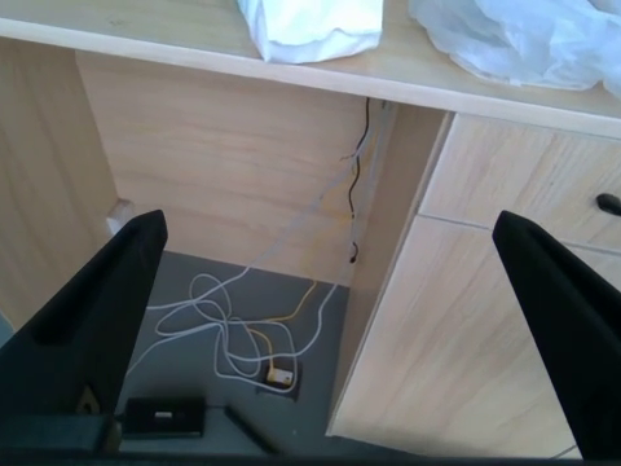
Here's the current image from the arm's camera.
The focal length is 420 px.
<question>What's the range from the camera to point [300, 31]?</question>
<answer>33.9 cm</answer>
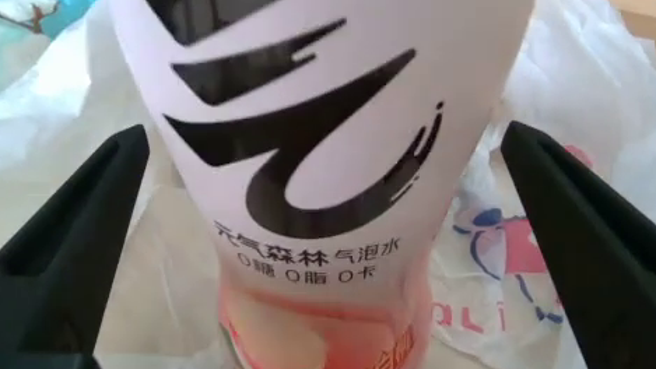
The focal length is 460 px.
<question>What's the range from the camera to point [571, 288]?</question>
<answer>9.7 cm</answer>
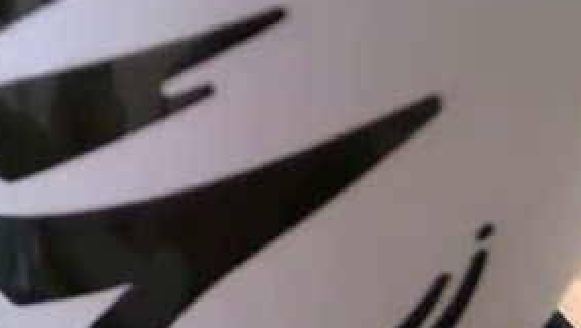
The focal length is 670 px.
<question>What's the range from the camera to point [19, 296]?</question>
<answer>5.9 cm</answer>
